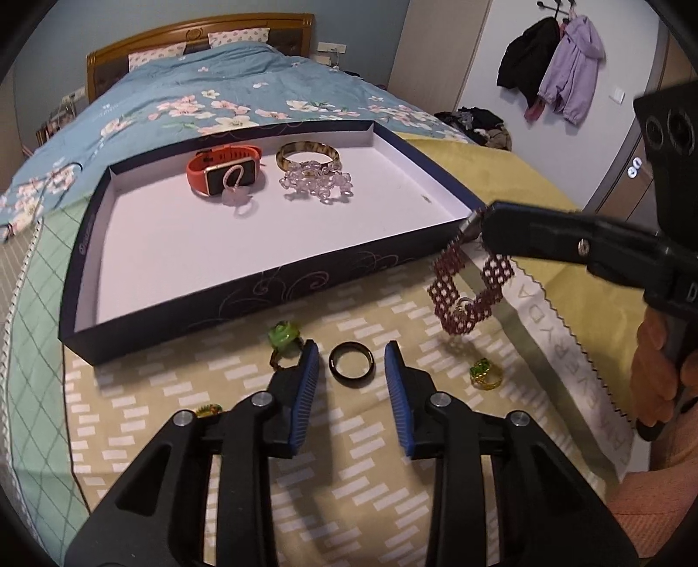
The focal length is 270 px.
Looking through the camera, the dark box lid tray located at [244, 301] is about 12.2 centimetres away.
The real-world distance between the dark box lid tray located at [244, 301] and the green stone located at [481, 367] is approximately 12.7 centimetres.
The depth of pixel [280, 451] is 6.4 centimetres.
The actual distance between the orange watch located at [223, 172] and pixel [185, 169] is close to 7.0 centimetres.
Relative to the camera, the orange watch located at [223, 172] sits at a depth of 17.4 centimetres.
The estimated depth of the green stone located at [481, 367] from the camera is 12.8 centimetres.
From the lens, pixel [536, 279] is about 19.6 centimetres away.
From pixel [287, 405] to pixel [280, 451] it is 1.6 centimetres.
